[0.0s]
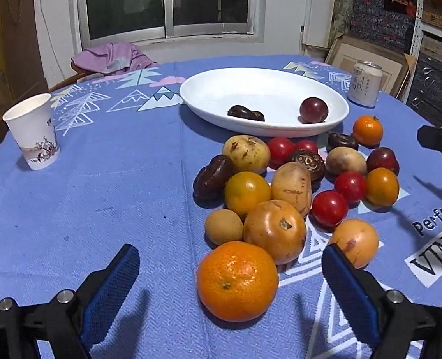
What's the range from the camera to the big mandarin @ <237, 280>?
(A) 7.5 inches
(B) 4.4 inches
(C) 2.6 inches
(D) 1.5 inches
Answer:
B
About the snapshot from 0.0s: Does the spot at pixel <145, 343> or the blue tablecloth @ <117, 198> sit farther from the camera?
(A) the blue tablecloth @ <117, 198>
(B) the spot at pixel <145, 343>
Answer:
A
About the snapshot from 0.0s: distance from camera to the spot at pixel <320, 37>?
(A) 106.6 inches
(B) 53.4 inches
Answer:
B
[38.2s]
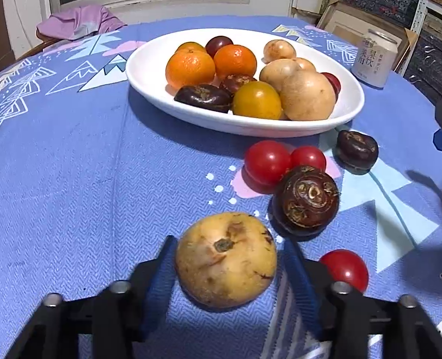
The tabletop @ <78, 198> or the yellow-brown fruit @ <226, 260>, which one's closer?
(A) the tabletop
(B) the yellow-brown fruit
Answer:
B
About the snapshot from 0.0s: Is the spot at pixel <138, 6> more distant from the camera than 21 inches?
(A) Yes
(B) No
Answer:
A
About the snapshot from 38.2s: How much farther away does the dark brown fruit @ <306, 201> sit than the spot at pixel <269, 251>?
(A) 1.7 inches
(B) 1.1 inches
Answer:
B
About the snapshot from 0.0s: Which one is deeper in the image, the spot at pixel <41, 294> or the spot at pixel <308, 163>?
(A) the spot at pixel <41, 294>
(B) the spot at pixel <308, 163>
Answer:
B
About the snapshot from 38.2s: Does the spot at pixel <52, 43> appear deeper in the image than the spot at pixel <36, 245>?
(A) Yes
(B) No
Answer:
A
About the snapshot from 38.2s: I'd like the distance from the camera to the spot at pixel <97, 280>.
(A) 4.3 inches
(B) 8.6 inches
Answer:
A
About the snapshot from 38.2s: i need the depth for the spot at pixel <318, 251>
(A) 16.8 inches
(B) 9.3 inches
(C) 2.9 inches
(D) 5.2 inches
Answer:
D
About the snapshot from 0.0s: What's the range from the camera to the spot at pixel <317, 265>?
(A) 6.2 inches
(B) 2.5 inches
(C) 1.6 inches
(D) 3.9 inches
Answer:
A
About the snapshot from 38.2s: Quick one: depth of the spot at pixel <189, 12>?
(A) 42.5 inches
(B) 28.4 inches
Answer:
A
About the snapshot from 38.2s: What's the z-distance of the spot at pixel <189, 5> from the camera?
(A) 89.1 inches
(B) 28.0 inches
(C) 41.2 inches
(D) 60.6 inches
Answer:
C
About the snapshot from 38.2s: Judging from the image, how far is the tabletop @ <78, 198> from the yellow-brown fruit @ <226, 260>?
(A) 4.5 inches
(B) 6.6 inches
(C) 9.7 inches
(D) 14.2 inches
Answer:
A
